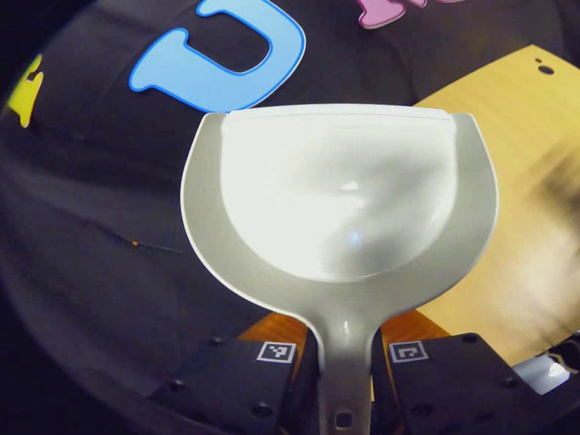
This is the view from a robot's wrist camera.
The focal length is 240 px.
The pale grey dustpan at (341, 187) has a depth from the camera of 5.9 inches.
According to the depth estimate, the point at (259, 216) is 6.1 inches from the camera.
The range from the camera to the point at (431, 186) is 5.2 inches.
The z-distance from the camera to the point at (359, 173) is 5.7 inches.
